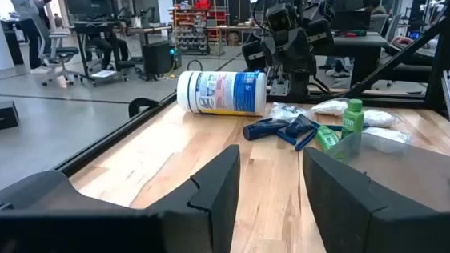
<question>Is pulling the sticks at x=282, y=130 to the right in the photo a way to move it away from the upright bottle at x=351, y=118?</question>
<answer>no</answer>
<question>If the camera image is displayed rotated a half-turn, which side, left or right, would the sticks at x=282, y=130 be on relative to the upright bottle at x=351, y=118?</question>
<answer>right</answer>
